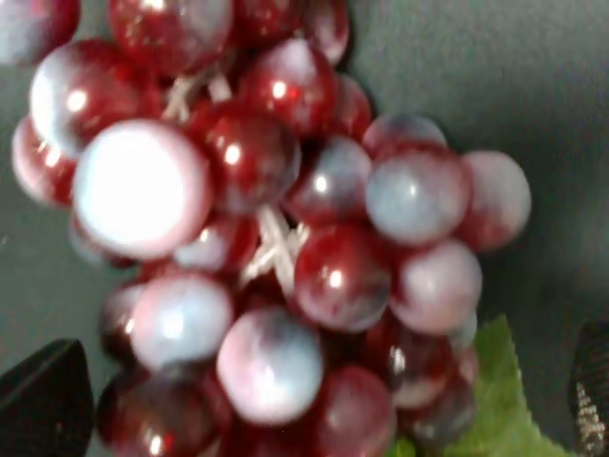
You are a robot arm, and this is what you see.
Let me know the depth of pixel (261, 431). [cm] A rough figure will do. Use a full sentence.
Pixel (261, 431) has a depth from the camera of 10 centimetres.
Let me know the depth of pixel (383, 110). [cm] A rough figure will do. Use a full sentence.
Pixel (383, 110) has a depth from the camera of 14 centimetres.
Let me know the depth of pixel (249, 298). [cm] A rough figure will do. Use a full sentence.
Pixel (249, 298) has a depth from the camera of 11 centimetres.
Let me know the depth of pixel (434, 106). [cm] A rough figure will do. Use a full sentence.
Pixel (434, 106) has a depth from the camera of 14 centimetres.
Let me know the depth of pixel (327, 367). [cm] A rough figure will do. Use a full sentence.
Pixel (327, 367) has a depth from the camera of 10 centimetres.
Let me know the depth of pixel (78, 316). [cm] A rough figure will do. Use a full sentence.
Pixel (78, 316) has a depth from the camera of 15 centimetres.
